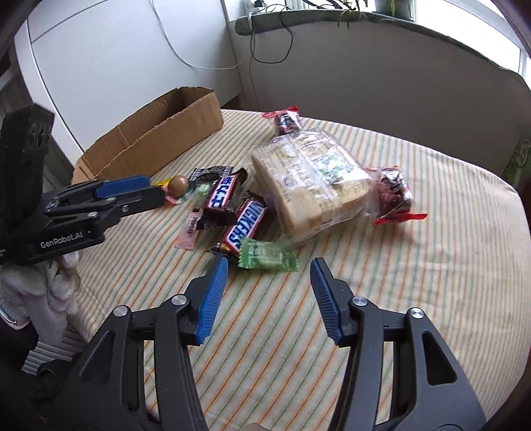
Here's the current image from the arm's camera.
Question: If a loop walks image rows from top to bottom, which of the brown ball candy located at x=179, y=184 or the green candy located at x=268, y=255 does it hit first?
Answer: the brown ball candy

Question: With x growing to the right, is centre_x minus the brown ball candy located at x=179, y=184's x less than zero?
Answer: no

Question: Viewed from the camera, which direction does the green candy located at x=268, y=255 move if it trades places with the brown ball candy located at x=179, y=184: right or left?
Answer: left

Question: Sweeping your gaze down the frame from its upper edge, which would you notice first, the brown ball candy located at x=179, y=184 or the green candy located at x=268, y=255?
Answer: the brown ball candy

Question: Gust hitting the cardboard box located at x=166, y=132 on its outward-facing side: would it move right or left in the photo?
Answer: right

